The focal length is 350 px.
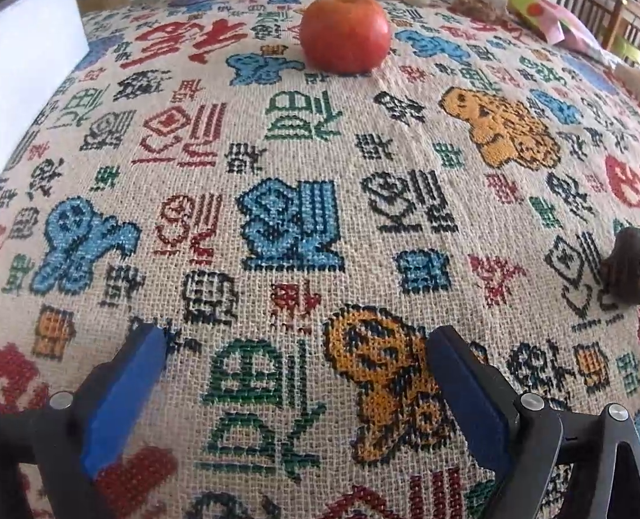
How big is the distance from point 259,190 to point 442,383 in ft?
0.366

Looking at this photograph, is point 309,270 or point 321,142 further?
point 321,142

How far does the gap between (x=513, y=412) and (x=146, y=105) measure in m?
0.246

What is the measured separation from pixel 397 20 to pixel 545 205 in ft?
0.900

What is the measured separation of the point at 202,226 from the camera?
14.1 centimetres

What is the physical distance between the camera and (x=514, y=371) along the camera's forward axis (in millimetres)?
112

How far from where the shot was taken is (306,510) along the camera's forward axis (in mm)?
86

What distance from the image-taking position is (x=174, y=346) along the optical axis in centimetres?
11.3

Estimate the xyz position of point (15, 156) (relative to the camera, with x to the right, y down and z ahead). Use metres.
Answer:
(-0.212, -0.068, 0.164)

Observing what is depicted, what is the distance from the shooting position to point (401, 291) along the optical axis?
0.428 ft

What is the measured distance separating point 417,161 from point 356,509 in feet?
0.514

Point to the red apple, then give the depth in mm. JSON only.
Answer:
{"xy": [344, 31], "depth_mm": 185}

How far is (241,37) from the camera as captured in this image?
10.11 inches

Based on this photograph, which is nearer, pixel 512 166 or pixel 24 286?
pixel 24 286

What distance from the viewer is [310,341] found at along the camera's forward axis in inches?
4.63

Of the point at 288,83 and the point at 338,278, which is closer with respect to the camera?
the point at 338,278

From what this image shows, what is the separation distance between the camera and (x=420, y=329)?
12.2 cm

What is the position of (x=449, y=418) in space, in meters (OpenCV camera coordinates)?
(0.045, 0.054, 0.104)
